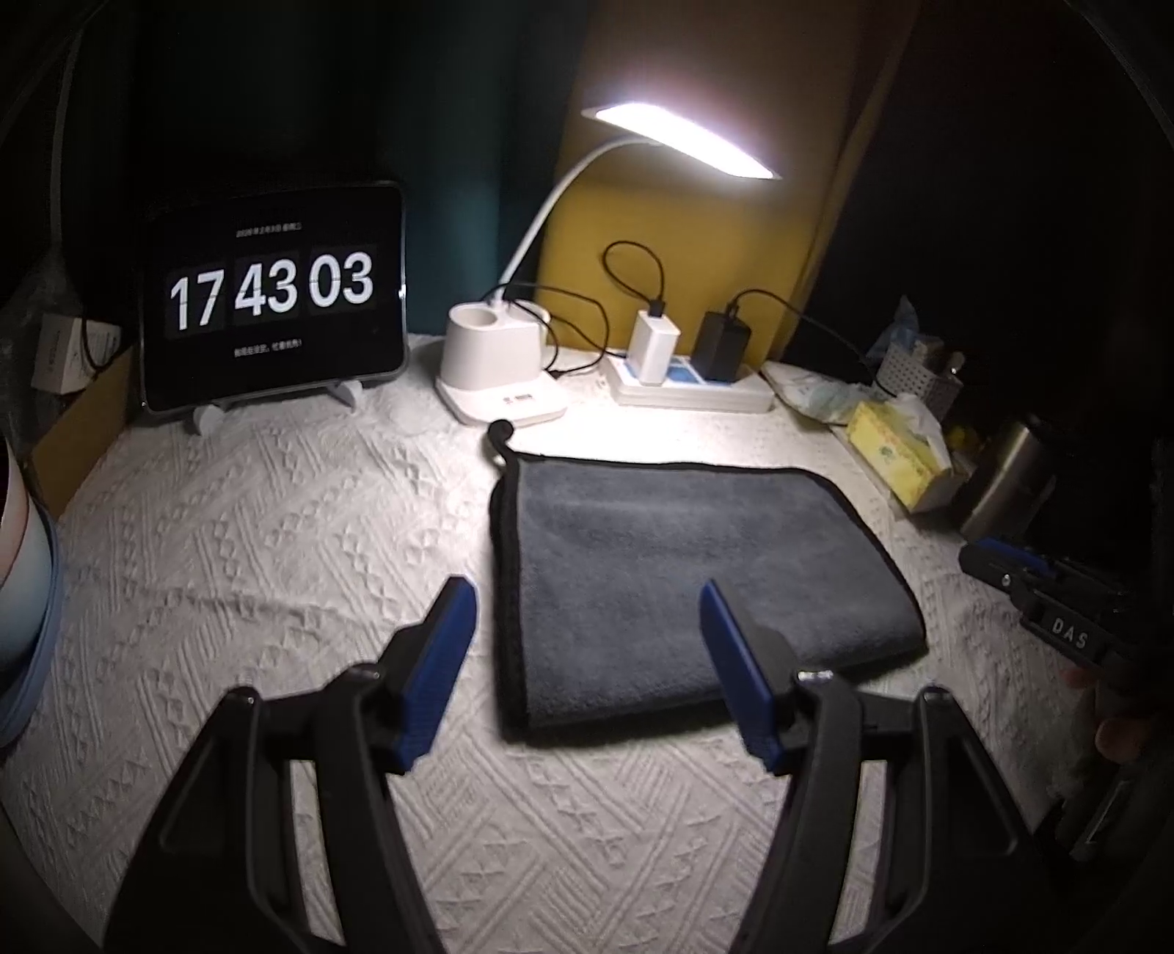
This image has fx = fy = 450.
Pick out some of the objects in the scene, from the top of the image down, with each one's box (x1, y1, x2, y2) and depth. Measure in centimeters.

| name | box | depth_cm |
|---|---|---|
| white desk lamp | [436, 102, 778, 426] | 36.9 |
| black tablet | [140, 183, 407, 412] | 28.9 |
| white charger | [627, 309, 680, 386] | 40.2 |
| black charger | [690, 310, 751, 383] | 42.5 |
| white basket | [875, 343, 963, 420] | 49.6 |
| white power strip | [602, 355, 775, 413] | 44.0 |
| white tablet stand | [191, 379, 363, 437] | 26.9 |
| cardboard box | [847, 401, 964, 514] | 39.2 |
| gray towel | [494, 451, 925, 729] | 26.3 |

